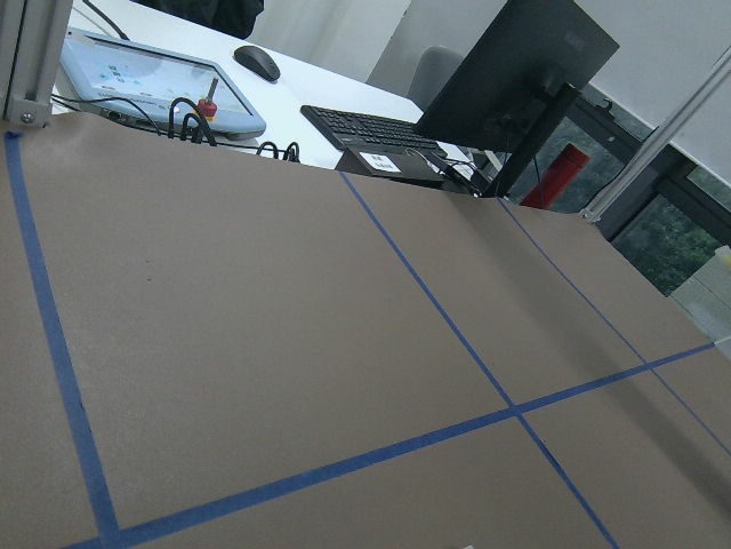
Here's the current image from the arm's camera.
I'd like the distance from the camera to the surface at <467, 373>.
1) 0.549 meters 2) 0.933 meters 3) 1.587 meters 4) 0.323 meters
1)
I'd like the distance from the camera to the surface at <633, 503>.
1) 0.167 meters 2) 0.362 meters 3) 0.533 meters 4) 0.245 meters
3)
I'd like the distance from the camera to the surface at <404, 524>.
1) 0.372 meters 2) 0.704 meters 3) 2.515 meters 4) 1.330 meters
1)
